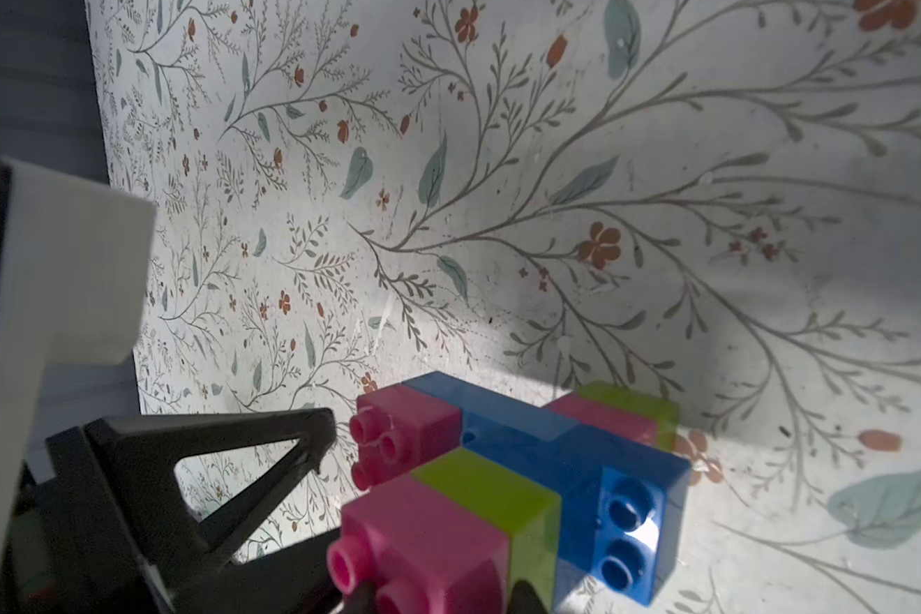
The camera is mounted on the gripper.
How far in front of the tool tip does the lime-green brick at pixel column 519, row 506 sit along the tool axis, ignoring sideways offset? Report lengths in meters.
0.014 meters.
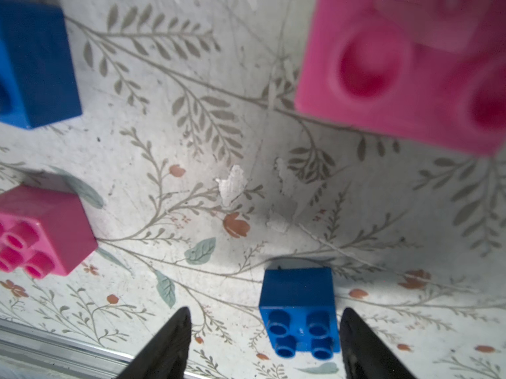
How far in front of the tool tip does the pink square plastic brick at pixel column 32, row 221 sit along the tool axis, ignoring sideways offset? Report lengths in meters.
0.011 meters.
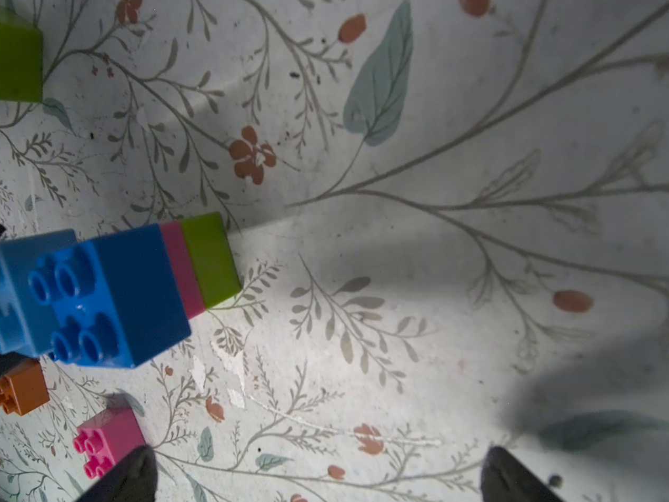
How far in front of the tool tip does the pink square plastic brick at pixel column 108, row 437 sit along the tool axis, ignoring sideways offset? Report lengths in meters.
0.075 meters.
